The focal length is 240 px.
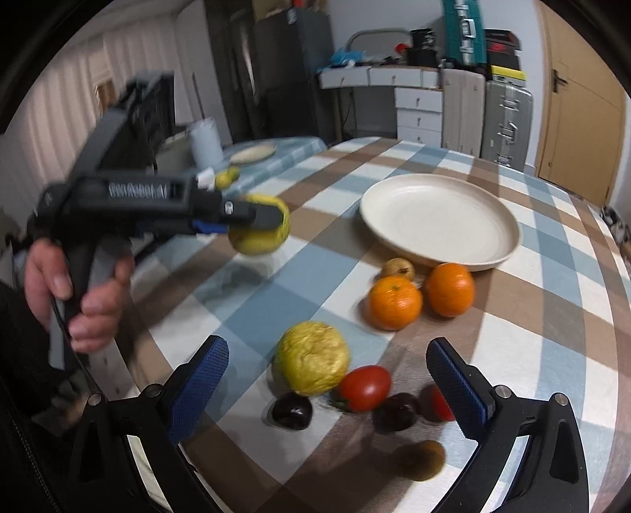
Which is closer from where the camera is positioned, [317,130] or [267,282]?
[267,282]

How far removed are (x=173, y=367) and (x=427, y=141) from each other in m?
1.968

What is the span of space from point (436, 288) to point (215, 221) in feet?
0.535

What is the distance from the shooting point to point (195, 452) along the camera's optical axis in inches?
4.74

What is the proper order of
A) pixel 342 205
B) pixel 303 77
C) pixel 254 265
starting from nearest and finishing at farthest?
pixel 254 265 → pixel 342 205 → pixel 303 77

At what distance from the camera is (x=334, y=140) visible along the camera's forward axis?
2.125 meters

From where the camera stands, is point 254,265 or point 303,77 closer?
point 254,265

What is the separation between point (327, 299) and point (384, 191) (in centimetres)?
18.5

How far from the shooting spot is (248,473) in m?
0.112

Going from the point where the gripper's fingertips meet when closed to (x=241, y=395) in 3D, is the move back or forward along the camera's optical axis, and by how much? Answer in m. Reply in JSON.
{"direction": "forward", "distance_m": 0.026}

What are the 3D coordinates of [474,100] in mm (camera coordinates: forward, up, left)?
(1097, 1164, -1001)

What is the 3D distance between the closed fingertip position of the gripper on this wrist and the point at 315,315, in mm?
73

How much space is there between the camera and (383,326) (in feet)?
0.566

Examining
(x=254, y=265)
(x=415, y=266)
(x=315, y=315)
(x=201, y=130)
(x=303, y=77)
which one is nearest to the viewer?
(x=315, y=315)

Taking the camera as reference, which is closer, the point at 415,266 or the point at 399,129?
the point at 415,266

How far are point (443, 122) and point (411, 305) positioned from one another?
181.6cm

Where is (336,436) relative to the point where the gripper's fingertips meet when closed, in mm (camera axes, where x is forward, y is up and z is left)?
(0, -68, -5)

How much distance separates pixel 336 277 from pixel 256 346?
0.323 ft

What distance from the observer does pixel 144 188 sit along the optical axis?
0.091 m

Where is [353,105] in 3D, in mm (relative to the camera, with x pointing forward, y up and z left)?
(1995, 1663, -269)

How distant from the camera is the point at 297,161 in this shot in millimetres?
890

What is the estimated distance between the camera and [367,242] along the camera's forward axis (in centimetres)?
26.4

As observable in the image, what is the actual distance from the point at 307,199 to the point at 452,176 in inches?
10.69

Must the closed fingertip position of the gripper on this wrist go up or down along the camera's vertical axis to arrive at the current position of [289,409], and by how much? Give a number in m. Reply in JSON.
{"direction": "down", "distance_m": 0.045}

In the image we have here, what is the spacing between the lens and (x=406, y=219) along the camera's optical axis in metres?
0.283

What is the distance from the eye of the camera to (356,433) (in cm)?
12.9

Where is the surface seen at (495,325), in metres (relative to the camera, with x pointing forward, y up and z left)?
(0.168, -0.045, -0.144)
